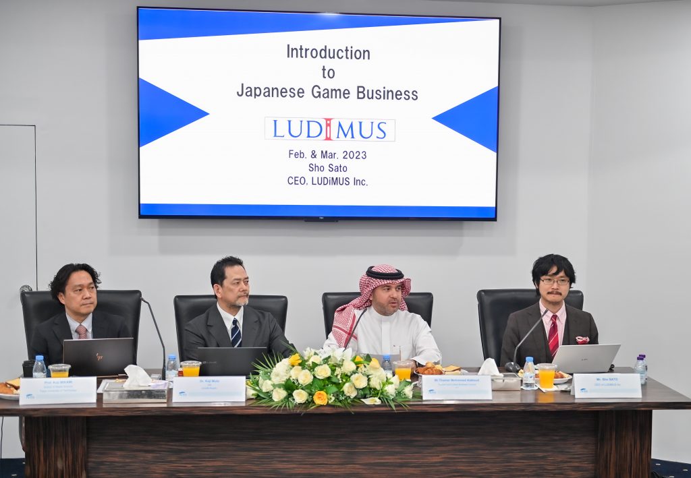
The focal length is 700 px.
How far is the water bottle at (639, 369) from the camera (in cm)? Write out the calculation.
Edge pixels: (641, 353), (641, 384)
Physical size ≈ 12.5 cm
Size in the image = 384 - 353 = 31 px
Depth = focal length * physical size / size in the image = 700 * 12.5 / 31 = 282.3 cm
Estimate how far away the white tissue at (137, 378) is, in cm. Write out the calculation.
Edge pixels: (124, 383), (151, 383)
Physical size ≈ 10.2 cm
Size in the image = 151 - 124 = 27 px
Depth = focal length * physical size / size in the image = 700 * 10.2 / 27 = 264.4 cm
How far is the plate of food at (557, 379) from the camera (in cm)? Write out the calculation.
Edge pixels: (535, 377), (571, 378)
Physical size ≈ 14.3 cm
Size in the image = sqrt((571 - 535)^2 + (378 - 377)^2) = 36 px
Depth = focal length * physical size / size in the image = 700 * 14.3 / 36 = 278.1 cm
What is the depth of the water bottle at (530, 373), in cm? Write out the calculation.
Edge pixels: (529, 356), (529, 390)
Physical size ≈ 12.8 cm
Size in the image = 390 - 356 = 34 px
Depth = focal length * physical size / size in the image = 700 * 12.8 / 34 = 263.5 cm
